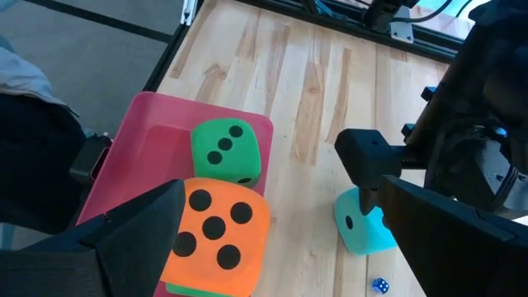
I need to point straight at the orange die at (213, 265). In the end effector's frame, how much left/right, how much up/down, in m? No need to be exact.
left: 0.04, down: 0.09
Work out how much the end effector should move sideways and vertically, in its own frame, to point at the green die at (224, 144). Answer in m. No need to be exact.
left: 0.05, down: 0.05
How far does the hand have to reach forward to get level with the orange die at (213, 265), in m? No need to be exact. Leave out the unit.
0.05
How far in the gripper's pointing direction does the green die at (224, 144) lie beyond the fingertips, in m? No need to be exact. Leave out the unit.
0.20
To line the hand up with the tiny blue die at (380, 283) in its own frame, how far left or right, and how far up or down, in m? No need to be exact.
right: 0.14, down: 0.23
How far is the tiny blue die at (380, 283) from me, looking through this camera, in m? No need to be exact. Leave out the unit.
0.35
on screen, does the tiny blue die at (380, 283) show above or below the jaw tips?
below
